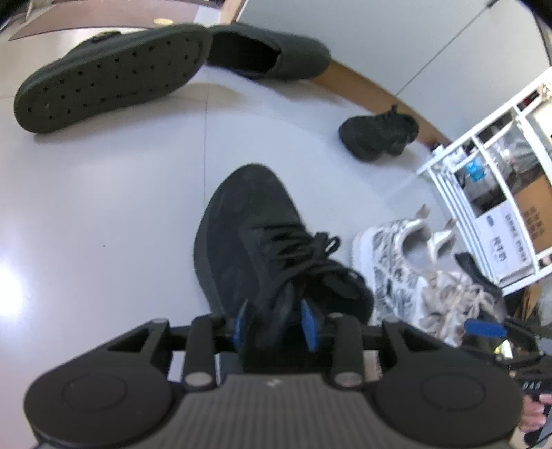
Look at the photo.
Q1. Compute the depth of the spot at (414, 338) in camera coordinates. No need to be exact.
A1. 8cm

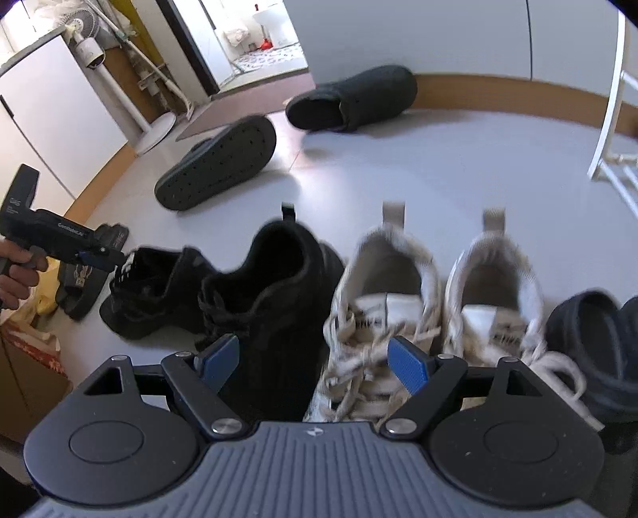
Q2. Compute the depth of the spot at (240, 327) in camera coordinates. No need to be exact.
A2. 24cm

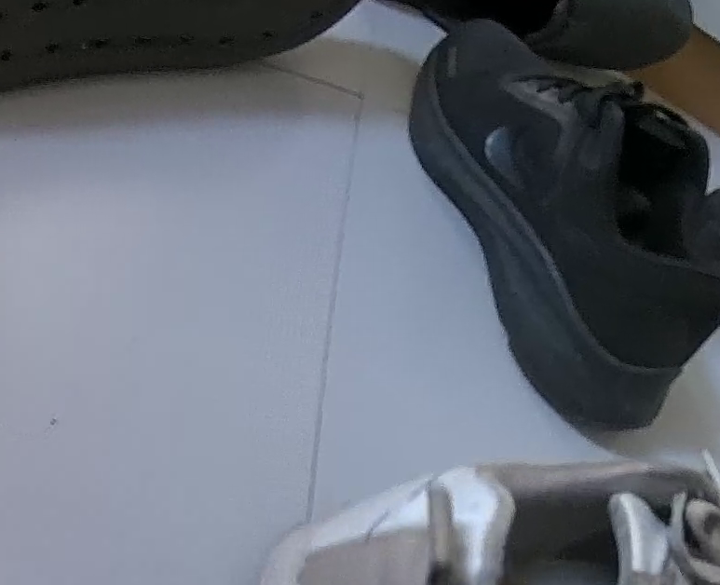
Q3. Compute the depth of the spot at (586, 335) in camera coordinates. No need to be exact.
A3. 32cm

